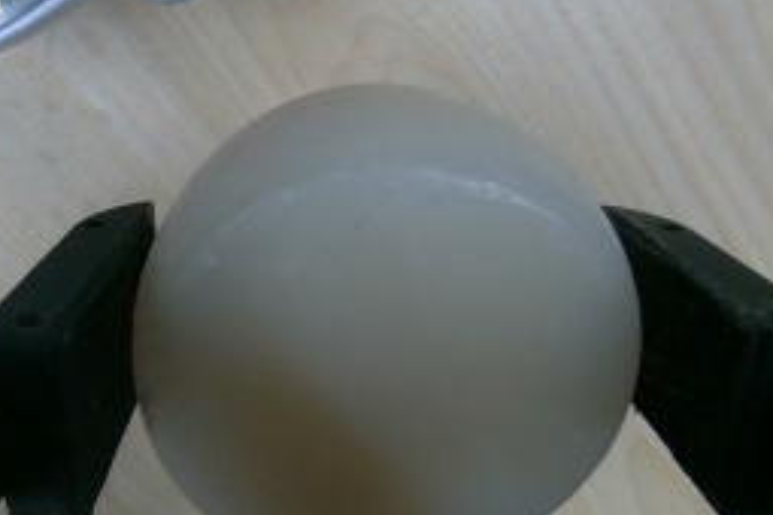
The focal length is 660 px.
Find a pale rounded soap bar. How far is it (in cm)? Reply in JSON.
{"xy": [386, 310], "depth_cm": 7.5}
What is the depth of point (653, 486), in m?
0.24
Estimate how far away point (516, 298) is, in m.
0.07
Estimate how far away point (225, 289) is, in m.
0.07
